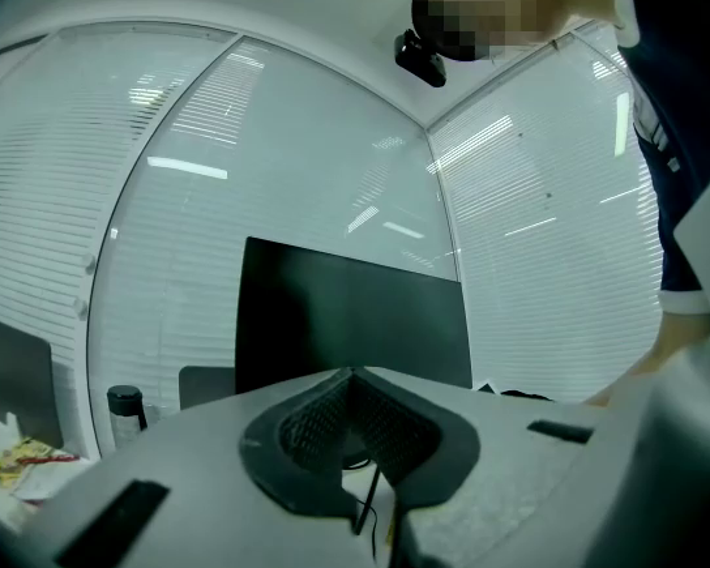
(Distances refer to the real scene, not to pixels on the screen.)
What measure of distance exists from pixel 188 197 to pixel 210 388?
0.43m

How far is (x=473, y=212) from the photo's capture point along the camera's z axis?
89.6cm

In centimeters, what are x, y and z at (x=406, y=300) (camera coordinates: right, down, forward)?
(11.6, 3.9, 43.6)

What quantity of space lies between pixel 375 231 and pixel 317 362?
20.24 inches

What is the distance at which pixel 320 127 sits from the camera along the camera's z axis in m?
0.62

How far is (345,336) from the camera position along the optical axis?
0.33m

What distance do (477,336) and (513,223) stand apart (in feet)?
1.78

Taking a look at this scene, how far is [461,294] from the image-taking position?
59.8 cm

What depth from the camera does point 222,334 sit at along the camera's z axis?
14.95 inches

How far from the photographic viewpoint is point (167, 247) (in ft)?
1.09

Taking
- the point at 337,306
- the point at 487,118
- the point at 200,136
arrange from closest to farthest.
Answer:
the point at 337,306 < the point at 200,136 < the point at 487,118

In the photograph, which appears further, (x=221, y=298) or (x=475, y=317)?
(x=475, y=317)

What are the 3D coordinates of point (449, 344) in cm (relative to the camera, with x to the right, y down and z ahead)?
(26.0, 16.7, 50.6)

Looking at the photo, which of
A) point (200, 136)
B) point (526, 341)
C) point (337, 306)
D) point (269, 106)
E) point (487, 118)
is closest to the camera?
point (337, 306)

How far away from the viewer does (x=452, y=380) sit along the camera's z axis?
0.49 metres

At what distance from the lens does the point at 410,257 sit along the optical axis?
765 millimetres

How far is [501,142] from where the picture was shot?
0.74m

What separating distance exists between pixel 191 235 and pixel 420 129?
4.882ft

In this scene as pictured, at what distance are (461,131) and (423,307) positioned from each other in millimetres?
1188

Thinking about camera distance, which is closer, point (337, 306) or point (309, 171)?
point (337, 306)

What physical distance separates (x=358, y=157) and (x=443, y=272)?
632 millimetres

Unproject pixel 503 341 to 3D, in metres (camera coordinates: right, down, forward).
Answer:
(0.646, 0.258, 0.739)

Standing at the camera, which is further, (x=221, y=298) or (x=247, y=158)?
(x=247, y=158)
